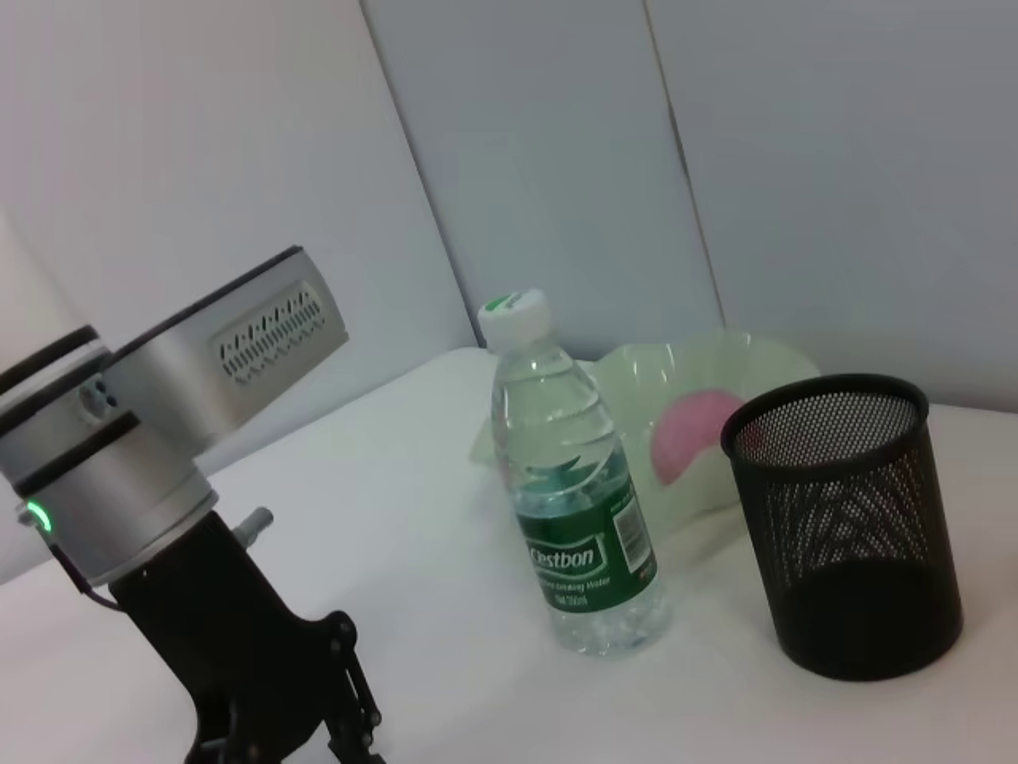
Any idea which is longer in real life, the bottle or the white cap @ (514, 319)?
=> The bottle.
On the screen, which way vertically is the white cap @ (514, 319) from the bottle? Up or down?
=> Up.
